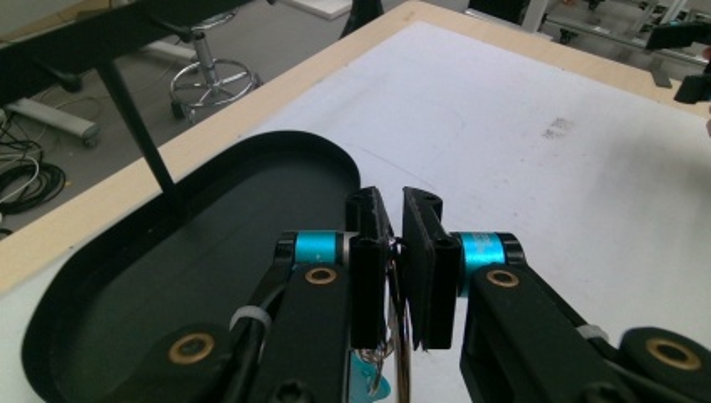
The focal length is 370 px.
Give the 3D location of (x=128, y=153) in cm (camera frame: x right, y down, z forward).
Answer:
(-84.2, -17.7, 133.8)

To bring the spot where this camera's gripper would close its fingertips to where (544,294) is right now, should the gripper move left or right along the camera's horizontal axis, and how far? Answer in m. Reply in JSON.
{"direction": "right", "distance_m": 0.024}

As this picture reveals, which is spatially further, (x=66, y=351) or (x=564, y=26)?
(x=564, y=26)

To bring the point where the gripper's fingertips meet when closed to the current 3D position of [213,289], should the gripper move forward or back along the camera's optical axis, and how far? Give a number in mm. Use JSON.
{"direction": "forward", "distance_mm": 193}

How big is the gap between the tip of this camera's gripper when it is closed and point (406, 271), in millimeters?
21

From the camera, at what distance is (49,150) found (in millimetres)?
1340

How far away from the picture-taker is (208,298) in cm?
30.2

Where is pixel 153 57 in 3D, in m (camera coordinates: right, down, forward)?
(-0.988, -0.701, 1.765)

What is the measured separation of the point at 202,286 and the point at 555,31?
2198 millimetres

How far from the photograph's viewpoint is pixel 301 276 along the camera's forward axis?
0.071 m

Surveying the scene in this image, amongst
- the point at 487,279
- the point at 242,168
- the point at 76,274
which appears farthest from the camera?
the point at 242,168

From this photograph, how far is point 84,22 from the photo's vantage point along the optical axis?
0.200m

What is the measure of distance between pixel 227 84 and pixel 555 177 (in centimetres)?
144.7

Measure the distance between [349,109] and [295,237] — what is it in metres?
0.398

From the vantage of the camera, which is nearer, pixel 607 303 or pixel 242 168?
pixel 607 303

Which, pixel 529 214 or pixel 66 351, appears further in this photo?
pixel 529 214

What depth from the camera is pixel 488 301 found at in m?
0.065

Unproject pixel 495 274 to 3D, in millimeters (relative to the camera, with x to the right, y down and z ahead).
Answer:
(28, 15, 72)

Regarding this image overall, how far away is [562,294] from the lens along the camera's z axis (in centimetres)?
30.7

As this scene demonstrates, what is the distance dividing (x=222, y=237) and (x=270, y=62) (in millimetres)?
1599

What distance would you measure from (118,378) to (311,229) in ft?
0.609

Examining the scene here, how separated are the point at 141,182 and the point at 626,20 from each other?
257.4 centimetres

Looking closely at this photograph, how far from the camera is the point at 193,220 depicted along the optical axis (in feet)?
1.148

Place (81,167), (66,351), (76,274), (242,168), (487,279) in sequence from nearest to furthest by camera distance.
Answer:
(487,279) → (66,351) → (76,274) → (242,168) → (81,167)

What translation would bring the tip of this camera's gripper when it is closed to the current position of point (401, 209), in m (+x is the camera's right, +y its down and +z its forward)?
(0.036, 0.000, 0.251)

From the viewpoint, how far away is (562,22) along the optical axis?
6.161 feet

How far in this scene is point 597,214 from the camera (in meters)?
0.363
